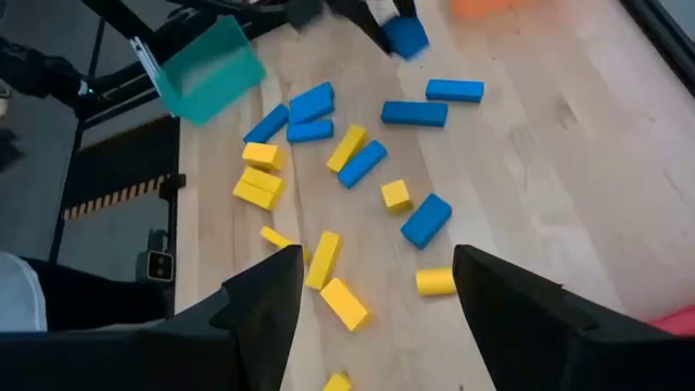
Measured sideways from the fingers, the position of the yellow block at pixel column 351, row 144 is 0.7 cm left.
The side-to-side move that centers the gripper on the long blue block at pixel column 404, row 113 is 6.8 cm right.
Along the tool axis, the long blue block at pixel column 404, row 113 sits beyond the tool tip by 41.3 cm.
Measured along the approach axis, the fingertips are short of the yellow block at pixel column 351, row 144 by 40.6 cm.
